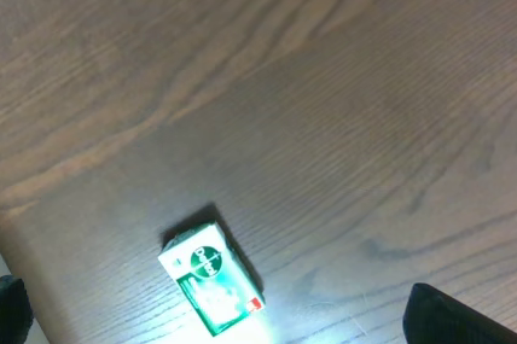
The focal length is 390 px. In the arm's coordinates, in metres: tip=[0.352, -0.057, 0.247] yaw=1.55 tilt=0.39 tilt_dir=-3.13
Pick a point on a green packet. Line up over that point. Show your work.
Green packet: at (199, 261)
Going straight down, the gripper lands at: (216, 198)
Offset right in the picture ≈ -0.014 m
Offset up in the picture ≈ -0.050 m
Picture right, in the arm's axes = (cos(yaw), sin(yaw)) = (cos(1.55), sin(1.55)) = (0.021, 1.000)
Picture up, in the arm's axes = (-sin(yaw), cos(yaw)) = (-1.000, 0.021)
Move = offset right × picture right + offset up × picture up = -0.014 × (0.021, 1.000) + (-0.050) × (-1.000, 0.021) = (0.050, -0.015) m
New position = tip + move = (0.352, -0.057) + (0.050, -0.015) = (0.402, -0.072) m
Distance to move = √(0.050² + (-0.015)²) = 0.052 m
Lined up already (within 0.02 m)? 0.052 ≥ 0.02, so no
